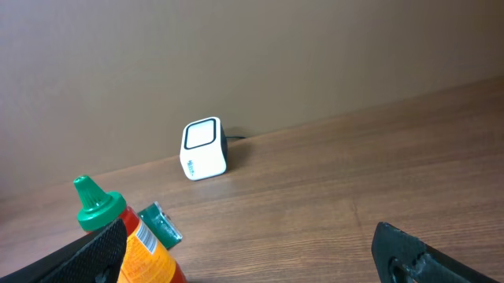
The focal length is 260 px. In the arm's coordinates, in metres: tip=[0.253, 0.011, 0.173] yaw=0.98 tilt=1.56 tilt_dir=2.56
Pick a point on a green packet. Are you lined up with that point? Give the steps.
Green packet: at (156, 219)
Going straight down, the gripper lands: below the image
Offset right in the image ≈ -0.223 m
Offset up in the image ≈ 0.264 m
Image right, in the arm's axes = (cos(yaw), sin(yaw)) = (cos(0.98), sin(0.98)) = (0.557, 0.830)
Image up, in the arm's axes = (-sin(yaw), cos(yaw)) = (-0.830, 0.557)
Move = offset right × image right + offset up × image up = -0.223 × (0.557, 0.830) + 0.264 × (-0.830, 0.557) = (-0.343, -0.038) m
Target = tip + move = (0.253, 0.011) + (-0.343, -0.038) = (-0.090, -0.027) m
Length of the move = √((-0.343)² + (-0.038)²) = 0.345 m
Lined up (within 0.02 m)? 0.345 ≥ 0.02, so no
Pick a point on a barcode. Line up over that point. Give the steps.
Barcode: at (146, 237)
Going straight down, the gripper lands: below the image
Offset right in the image ≈ -0.133 m
Offset up in the image ≈ 0.113 m
Image right, in the arm's axes = (cos(yaw), sin(yaw)) = (cos(0.98), sin(0.98)) = (0.557, 0.830)
Image up, in the arm's axes = (-sin(yaw), cos(yaw)) = (-0.830, 0.557)
Move = offset right × image right + offset up × image up = -0.133 × (0.557, 0.830) + 0.113 × (-0.830, 0.557) = (-0.168, -0.047) m
Target = tip + move = (0.253, 0.011) + (-0.168, -0.047) = (0.085, -0.036) m
Length of the move = √((-0.168)² + (-0.047)²) = 0.174 m
Lined up to begin with (within 0.02 m)? 0.174 ≥ 0.02, so no
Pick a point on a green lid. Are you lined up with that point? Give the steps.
Green lid: at (104, 204)
Going straight down, the gripper lands: below the image
Offset right in the image ≈ -0.141 m
Offset up in the image ≈ 0.101 m
Image right, in the arm's axes = (cos(yaw), sin(yaw)) = (cos(0.98), sin(0.98)) = (0.557, 0.830)
Image up, in the arm's axes = (-sin(yaw), cos(yaw)) = (-0.830, 0.557)
Move = offset right × image right + offset up × image up = -0.141 × (0.557, 0.830) + 0.101 × (-0.830, 0.557) = (-0.162, -0.061) m
Target = tip + move = (0.253, 0.011) + (-0.162, -0.061) = (0.091, -0.050) m
Length of the move = √((-0.162)² + (-0.061)²) = 0.173 m
Lined up (within 0.02 m)? 0.173 ≥ 0.02, so no
